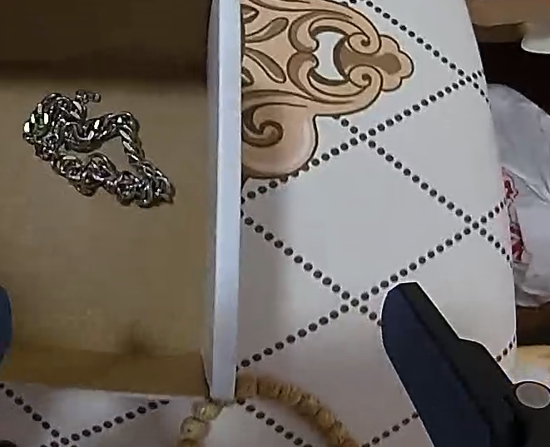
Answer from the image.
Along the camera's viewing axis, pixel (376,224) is 20.8 cm out.
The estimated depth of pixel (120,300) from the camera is 18.7 cm.
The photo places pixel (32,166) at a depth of 18.7 cm.
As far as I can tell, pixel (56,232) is 18.6 cm from the camera.
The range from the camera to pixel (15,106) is 18.8 cm.
